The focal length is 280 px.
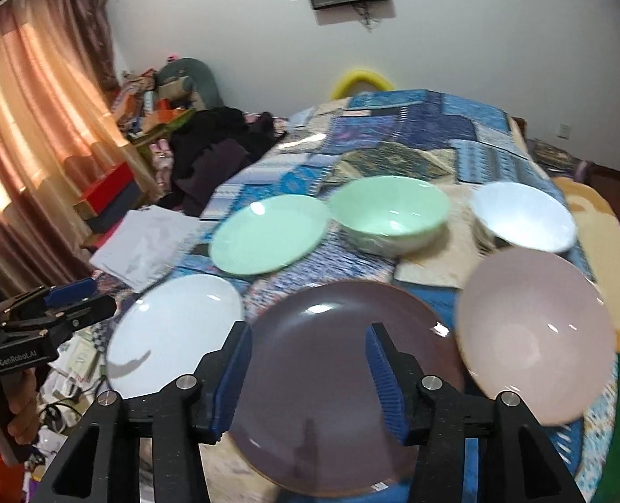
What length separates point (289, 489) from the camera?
0.13m

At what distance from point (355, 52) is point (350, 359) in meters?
1.53

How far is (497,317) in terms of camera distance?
0.662 feet

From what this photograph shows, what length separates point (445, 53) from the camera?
1036 mm

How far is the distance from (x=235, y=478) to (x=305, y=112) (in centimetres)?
99.4

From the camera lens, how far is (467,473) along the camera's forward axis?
0.12 meters

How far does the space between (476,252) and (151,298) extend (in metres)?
0.43

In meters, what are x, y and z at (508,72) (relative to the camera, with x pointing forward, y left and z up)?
(0.959, -1.060, 0.974)

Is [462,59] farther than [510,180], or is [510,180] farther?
[462,59]

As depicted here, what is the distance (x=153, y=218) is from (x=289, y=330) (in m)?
0.75

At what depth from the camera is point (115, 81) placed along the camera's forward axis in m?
1.40

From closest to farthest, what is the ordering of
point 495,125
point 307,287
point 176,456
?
point 176,456
point 307,287
point 495,125

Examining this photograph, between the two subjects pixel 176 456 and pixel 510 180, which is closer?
pixel 176 456

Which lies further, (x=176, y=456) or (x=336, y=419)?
(x=336, y=419)

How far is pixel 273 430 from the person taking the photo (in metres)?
0.18

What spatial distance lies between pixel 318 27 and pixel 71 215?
1728 millimetres

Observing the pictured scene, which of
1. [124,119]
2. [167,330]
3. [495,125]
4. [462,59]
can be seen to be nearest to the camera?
[167,330]

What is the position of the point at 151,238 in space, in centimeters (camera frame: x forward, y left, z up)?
(75.0, 48.3, 4.3)

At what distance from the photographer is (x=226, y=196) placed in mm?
671

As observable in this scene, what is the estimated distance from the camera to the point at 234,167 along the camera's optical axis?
2.437 ft

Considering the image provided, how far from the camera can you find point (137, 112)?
137.0cm

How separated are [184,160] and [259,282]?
24.31 inches

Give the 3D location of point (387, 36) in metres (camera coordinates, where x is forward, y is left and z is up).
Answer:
(1.076, -0.404, 1.122)
